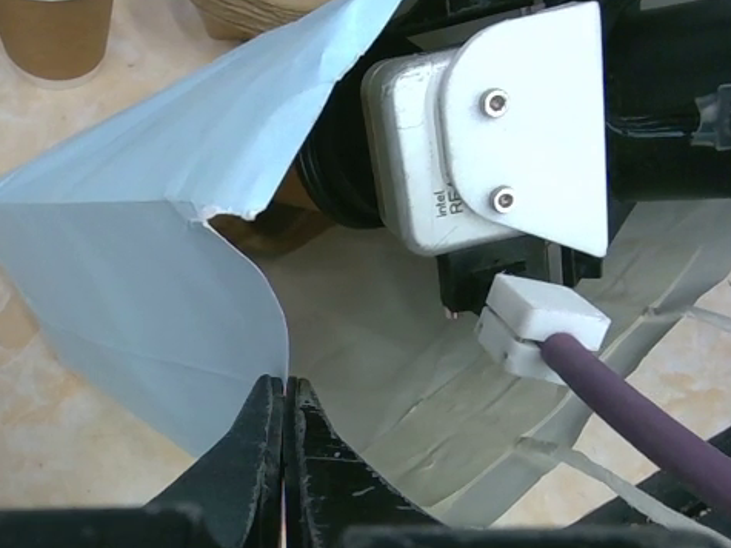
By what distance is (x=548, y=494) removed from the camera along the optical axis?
0.424 m

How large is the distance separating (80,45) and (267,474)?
389 mm

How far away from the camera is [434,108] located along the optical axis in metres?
0.139

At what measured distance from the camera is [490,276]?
155 millimetres

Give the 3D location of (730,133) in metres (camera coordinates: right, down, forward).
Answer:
(0.093, -0.036, 0.184)

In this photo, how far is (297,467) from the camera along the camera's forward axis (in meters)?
0.092

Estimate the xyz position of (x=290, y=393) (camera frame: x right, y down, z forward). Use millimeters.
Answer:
(-15, 24, 129)

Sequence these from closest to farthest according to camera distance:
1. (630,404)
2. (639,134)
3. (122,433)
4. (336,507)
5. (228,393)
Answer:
(336,507), (630,404), (228,393), (639,134), (122,433)

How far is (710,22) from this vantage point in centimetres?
18.9

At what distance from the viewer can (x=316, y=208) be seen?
0.303m

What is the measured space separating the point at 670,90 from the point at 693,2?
2.6cm

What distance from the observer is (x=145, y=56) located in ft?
1.509

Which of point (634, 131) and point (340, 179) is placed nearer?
point (634, 131)

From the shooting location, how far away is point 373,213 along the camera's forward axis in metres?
0.296

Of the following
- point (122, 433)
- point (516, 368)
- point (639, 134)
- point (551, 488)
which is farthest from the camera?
point (551, 488)

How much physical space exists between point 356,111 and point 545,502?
27.5 centimetres

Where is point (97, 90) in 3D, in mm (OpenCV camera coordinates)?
(-181, -124, 436)

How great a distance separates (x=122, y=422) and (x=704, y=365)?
1.339 ft

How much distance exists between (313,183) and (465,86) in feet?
0.534

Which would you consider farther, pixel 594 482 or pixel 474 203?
pixel 594 482

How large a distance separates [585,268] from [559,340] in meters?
0.034

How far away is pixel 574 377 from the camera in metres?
0.124

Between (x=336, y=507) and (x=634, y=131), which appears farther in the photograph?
(x=634, y=131)
